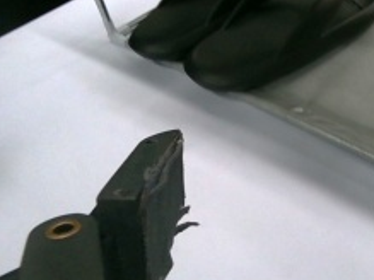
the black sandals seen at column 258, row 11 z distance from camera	40.3 cm
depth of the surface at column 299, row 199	26.9 cm
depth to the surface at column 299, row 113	32.2 cm
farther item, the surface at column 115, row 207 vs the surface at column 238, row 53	the surface at column 238, row 53
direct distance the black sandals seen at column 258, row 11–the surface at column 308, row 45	8.3 cm
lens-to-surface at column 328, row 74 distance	35.0 cm
